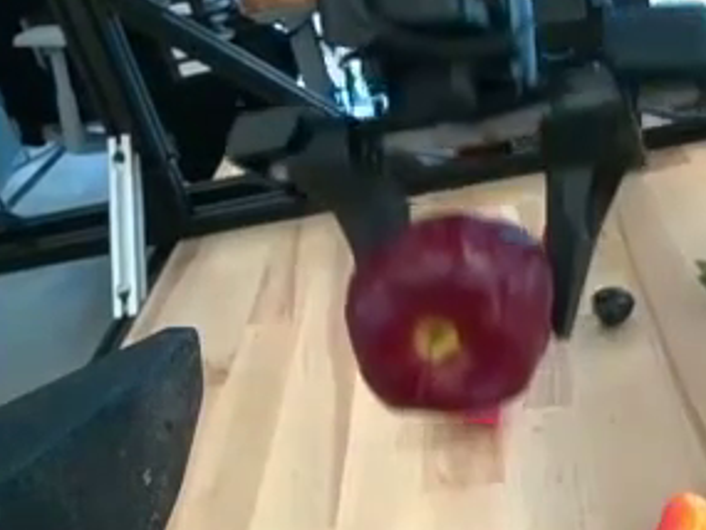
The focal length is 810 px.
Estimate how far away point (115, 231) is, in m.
0.644
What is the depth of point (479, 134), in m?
0.300
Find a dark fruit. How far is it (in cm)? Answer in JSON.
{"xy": [452, 288], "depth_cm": 23.1}
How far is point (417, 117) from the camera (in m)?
0.299
